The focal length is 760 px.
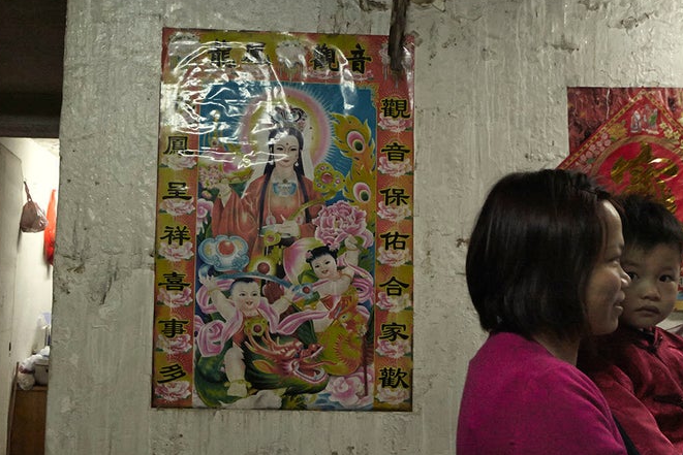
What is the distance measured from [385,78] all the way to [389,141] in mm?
203

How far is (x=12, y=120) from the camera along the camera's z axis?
167 inches

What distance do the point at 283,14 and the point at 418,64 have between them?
464mm

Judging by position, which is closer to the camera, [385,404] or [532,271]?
[532,271]

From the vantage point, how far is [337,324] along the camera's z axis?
2.35 metres

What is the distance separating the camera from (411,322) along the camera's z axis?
94.1 inches

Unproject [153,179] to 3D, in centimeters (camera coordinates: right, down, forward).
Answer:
(-59, -15, 231)

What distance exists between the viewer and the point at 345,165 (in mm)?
2389

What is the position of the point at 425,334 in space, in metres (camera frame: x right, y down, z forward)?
(0.26, 0.33, 2.39)

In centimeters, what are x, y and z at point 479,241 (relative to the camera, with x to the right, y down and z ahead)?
(24, 2, 134)

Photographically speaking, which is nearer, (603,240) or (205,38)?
(603,240)

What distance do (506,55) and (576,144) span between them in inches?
14.5

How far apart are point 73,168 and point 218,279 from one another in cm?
56

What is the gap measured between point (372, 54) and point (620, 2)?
853 millimetres

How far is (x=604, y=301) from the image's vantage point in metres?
1.29

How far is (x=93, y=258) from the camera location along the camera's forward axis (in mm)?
2268

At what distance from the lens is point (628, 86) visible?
255 centimetres

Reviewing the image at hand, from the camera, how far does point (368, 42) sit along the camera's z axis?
244 cm

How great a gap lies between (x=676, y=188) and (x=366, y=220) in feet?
3.33

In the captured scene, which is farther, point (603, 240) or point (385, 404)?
point (385, 404)

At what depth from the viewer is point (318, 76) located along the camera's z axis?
94.6 inches
